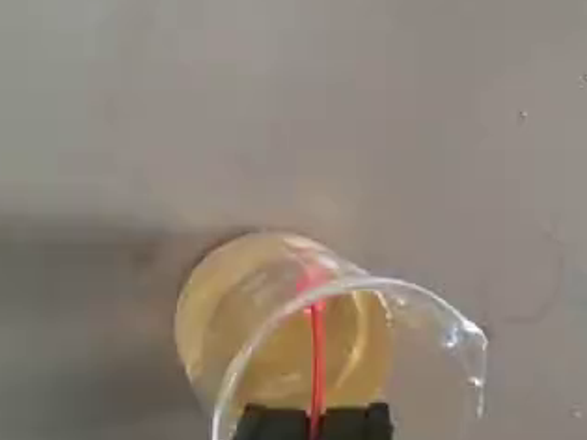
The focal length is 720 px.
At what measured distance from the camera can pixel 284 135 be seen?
10.63 inches

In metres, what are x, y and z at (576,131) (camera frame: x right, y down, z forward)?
(0.124, -0.039, 0.306)

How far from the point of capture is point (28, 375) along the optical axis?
0.26 meters

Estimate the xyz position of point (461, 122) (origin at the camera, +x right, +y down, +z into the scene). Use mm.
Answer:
(69, -40, 289)

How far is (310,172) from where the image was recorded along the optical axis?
0.28m

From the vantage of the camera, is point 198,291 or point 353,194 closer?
point 198,291

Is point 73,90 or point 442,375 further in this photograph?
point 73,90

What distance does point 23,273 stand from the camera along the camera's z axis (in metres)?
0.25

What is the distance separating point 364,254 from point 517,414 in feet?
0.37

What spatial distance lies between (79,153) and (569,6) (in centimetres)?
20.5

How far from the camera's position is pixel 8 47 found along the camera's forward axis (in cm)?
24.0

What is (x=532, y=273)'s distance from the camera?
312 mm

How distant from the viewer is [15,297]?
254 mm

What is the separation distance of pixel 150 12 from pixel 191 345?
11.5 centimetres

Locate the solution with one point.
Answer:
(273, 321)

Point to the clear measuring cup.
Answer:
(328, 349)

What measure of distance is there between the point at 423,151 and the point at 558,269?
0.09 metres

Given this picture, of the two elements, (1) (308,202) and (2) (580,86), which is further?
(2) (580,86)

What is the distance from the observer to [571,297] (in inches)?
12.60
